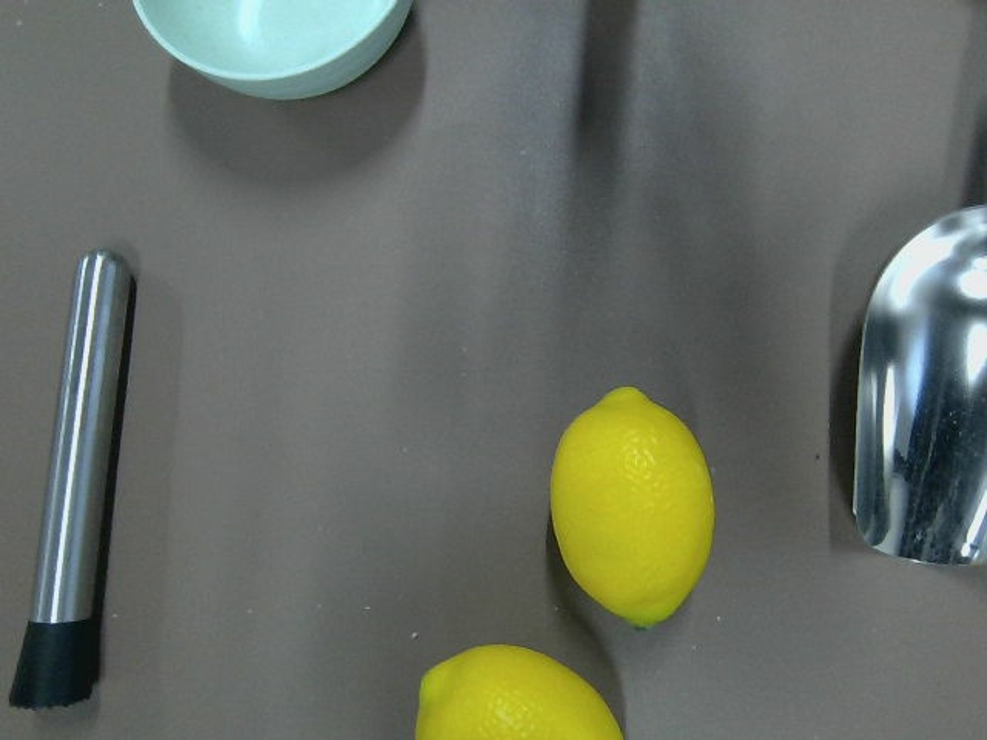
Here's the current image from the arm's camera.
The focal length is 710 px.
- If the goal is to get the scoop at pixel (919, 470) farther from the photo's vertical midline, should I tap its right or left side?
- Left
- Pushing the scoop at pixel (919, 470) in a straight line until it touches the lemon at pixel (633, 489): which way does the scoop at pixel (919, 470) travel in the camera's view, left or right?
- Left
